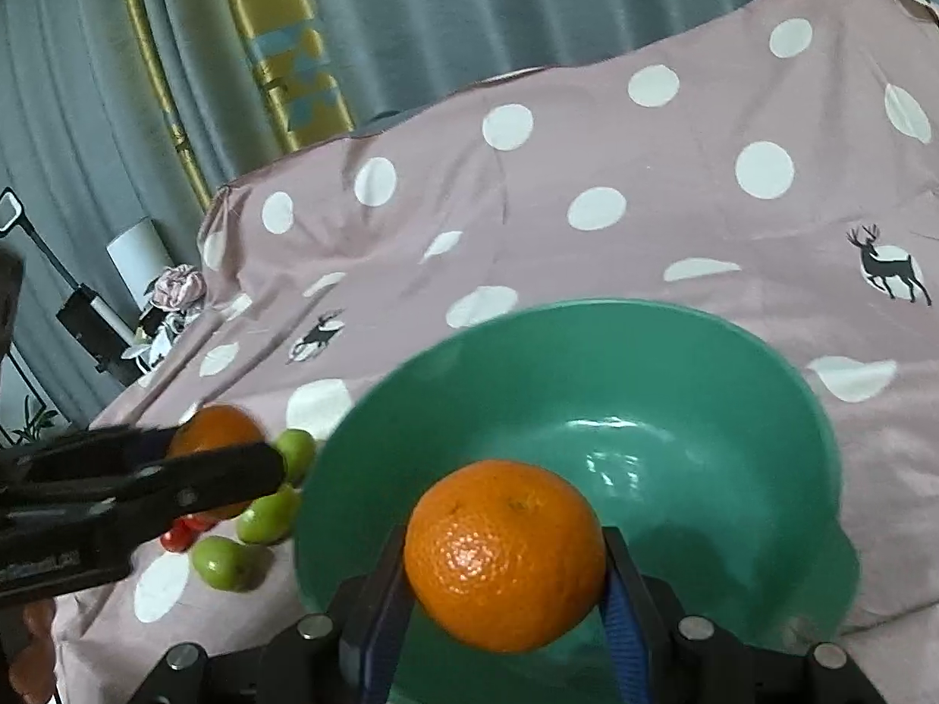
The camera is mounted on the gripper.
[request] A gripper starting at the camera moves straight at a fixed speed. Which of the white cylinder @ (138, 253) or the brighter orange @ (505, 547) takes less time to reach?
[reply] The brighter orange.
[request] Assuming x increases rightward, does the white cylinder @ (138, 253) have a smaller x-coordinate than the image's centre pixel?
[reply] Yes.
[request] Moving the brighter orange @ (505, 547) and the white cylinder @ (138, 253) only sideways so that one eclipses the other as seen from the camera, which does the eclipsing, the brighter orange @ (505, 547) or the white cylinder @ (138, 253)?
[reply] The brighter orange.
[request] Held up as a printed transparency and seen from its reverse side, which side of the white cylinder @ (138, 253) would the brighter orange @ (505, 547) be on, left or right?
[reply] Left.
